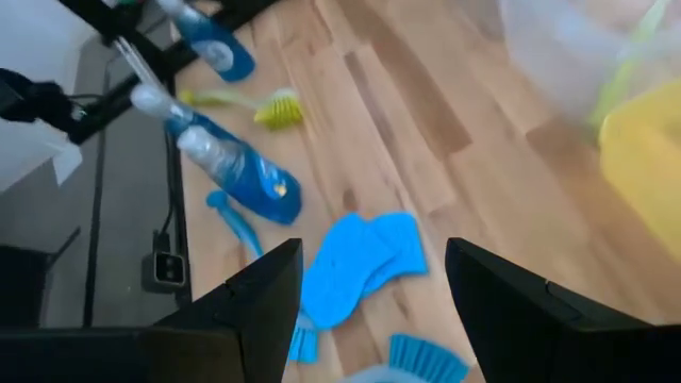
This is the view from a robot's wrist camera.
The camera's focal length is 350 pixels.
**Question:** For this frame, decide whether the end effector is aligned with the yellow-green dish brush at (278, 110) to within 5 centimetres. (Y/N)
**Answer:** N

**Question:** Does the yellow bin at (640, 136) lie on the left-hand or right-hand side of the gripper?
**Answer:** right

**Question:** Find the left/right offset of the blue dish brush at (421, 363) relative to the tips of the gripper. In centimeters, please.
**Answer:** 5.5 to the right

